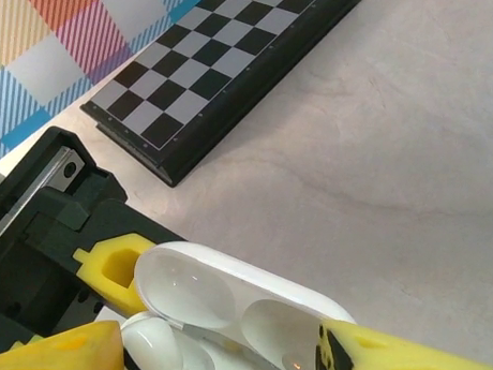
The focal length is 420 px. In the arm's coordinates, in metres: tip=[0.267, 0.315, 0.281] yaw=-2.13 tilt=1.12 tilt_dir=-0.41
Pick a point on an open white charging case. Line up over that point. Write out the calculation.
Open white charging case: at (240, 294)
Going straight down, the gripper lands at: (235, 356)
Error right in the picture ~ 0.005 m
Error up in the picture ~ 0.011 m
Picture right, in the arm's axes = (cos(yaw), sin(yaw)) = (cos(-2.13), sin(-2.13)) = (-0.531, -0.848)
Picture up, in the arm's axes = (-sin(yaw), cos(yaw)) = (0.848, -0.531)
Move = error right * picture right + error up * picture up = 0.005 * (-0.531, -0.848) + 0.011 * (0.848, -0.531) = (0.007, -0.010) m
New position = tip + move = (0.267, 0.315) + (0.007, -0.010) = (0.274, 0.305) m
Length of the move = sqrt(0.007**2 + (-0.010)**2) = 0.012 m
Lined up already (within 0.02 m)? 0.012 < 0.02, so yes
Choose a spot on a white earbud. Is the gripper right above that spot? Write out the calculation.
White earbud: at (154, 354)
Going straight down, the gripper lands at: (235, 356)
Error right in the picture ~ -0.018 m
Error up in the picture ~ 0.001 m
Picture right, in the arm's axes = (cos(yaw), sin(yaw)) = (cos(-2.13), sin(-2.13)) = (-0.531, -0.848)
Picture up, in the arm's axes = (-sin(yaw), cos(yaw)) = (0.848, -0.531)
Move = error right * picture right + error up * picture up = -0.018 * (-0.531, -0.848) + 0.001 * (0.848, -0.531) = (0.010, 0.015) m
New position = tip + move = (0.267, 0.315) + (0.010, 0.015) = (0.277, 0.330) m
Length of the move = sqrt(0.010**2 + 0.015**2) = 0.018 m
Lined up (within 0.02 m)? 0.018 < 0.02, so yes
